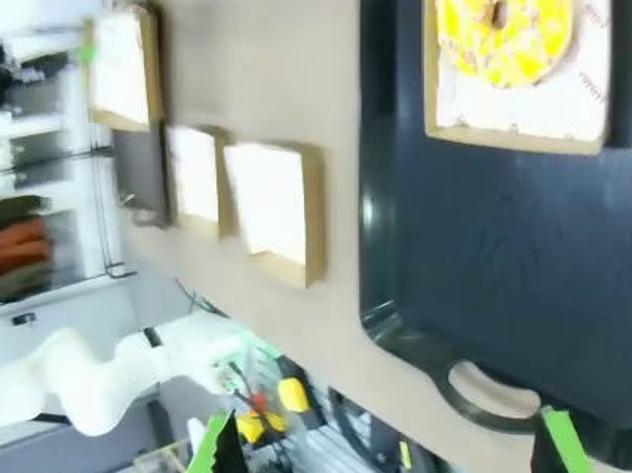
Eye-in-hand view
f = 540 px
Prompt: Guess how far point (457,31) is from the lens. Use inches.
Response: 12.5 in

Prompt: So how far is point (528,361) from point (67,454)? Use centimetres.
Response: 465.1 cm

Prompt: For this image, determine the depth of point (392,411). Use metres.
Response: 0.527 m

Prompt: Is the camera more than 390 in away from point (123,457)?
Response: no

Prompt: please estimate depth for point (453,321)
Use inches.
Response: 16.8 in

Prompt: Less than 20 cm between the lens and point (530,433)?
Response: no

